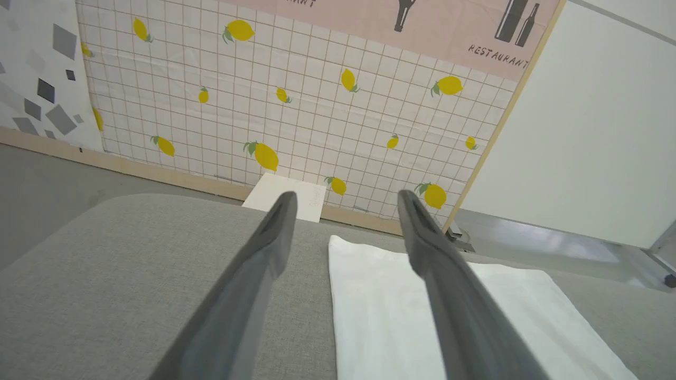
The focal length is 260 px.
| distance camera to the lemon-patterned wall panel near (296, 95) | 77 centimetres |
| point (105, 29) distance from lens | 71 centimetres |
| distance from the lemon-patterned wall panel near (296, 95) to point (81, 164) | 89 centimetres |
| distance from camera to point (605, 85) | 87 centimetres |
